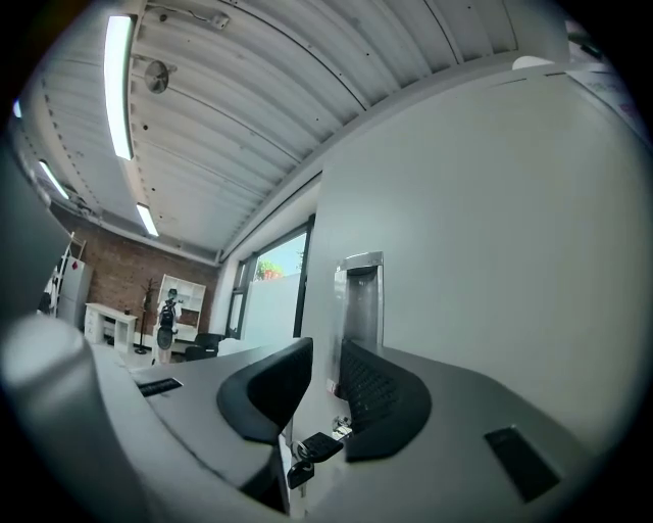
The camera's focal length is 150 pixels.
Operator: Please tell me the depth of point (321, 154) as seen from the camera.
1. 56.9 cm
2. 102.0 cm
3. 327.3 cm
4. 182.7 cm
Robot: 2.
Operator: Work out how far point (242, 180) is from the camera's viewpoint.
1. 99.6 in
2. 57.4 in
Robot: 2.
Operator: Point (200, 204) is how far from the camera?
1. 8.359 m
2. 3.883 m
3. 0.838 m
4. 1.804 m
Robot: 4.
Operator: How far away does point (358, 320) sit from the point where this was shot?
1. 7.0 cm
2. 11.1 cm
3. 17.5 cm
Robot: 2.
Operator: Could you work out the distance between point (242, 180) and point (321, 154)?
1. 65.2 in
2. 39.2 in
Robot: 2.
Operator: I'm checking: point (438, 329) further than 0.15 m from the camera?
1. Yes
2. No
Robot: 2.
